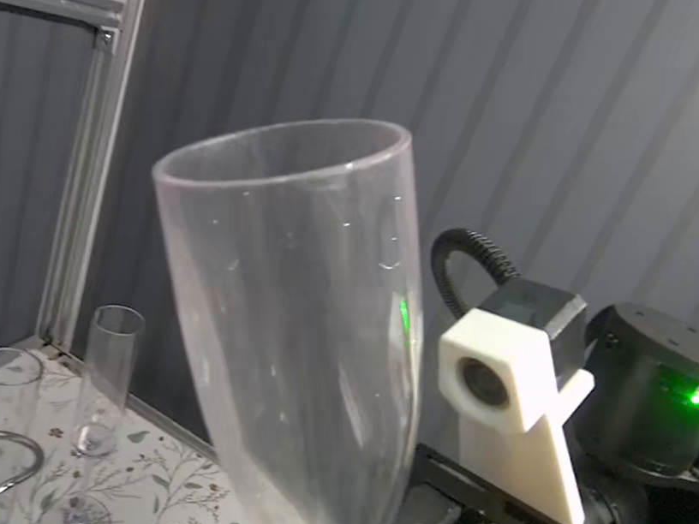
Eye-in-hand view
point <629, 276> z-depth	62.8 centimetres
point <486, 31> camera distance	61.7 centimetres
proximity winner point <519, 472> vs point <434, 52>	point <519, 472>
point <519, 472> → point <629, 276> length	46.6 centimetres
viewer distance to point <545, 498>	22.2 centimetres
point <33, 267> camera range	78.7 centimetres
